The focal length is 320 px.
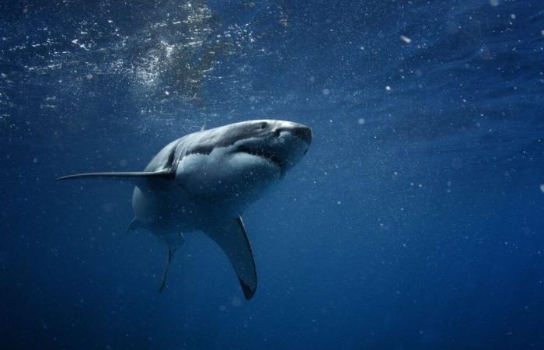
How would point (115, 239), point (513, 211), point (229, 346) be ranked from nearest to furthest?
point (229, 346)
point (513, 211)
point (115, 239)

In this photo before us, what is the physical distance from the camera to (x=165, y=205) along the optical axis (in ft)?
15.0

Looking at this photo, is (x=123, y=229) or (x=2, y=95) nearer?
(x=2, y=95)

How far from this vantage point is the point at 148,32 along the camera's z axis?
430 inches

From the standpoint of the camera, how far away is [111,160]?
83.7 feet

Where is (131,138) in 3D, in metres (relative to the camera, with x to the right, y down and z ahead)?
(-9.07, -2.39, 20.98)

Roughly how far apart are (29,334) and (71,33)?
29.6 meters

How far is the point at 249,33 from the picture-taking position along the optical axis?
37.1ft

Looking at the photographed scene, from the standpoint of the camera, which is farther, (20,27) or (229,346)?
(229,346)

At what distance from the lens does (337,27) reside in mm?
11070

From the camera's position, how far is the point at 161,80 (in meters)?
14.5

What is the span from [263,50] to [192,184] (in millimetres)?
10071

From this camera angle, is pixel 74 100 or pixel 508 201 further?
pixel 508 201

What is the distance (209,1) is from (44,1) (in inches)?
176

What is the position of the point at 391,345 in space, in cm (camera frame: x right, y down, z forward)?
(1108, 1584, 3012)

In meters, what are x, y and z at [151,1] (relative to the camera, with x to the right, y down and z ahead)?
(-3.49, -5.00, 9.38)

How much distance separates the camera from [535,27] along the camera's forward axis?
10945 mm

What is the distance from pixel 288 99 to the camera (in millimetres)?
17109

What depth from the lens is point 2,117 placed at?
15.9 meters

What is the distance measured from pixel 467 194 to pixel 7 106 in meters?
43.7

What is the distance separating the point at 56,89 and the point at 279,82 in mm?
9758

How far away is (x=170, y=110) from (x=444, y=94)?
1409cm

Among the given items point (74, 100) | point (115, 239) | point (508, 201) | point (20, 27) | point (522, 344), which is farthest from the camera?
point (115, 239)
